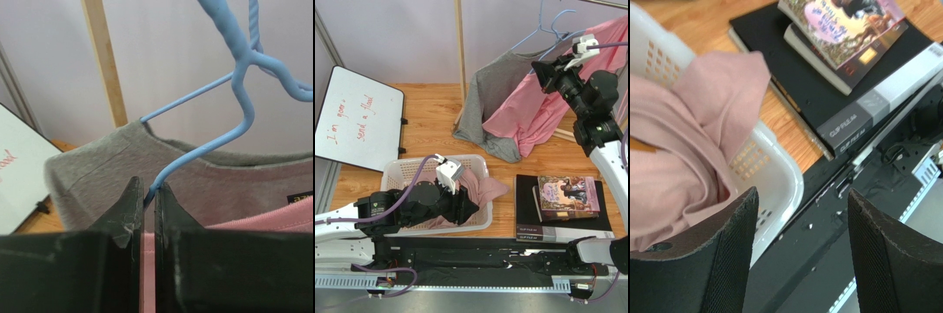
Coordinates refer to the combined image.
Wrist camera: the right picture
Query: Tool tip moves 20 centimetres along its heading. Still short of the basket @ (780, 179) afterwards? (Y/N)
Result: N
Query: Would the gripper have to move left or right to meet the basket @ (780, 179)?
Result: Left, as far as I can tell.
